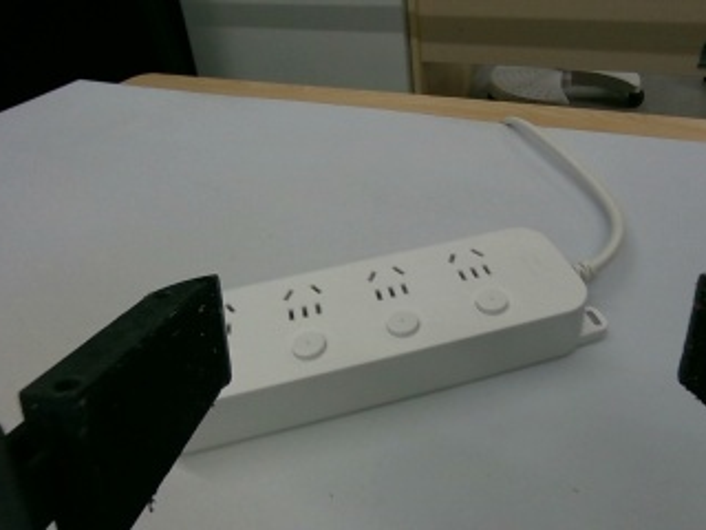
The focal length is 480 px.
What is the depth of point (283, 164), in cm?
40.4
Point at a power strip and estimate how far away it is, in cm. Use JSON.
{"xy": [358, 336], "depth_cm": 20.9}
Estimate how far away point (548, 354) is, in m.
0.227
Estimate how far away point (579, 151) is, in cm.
37.9
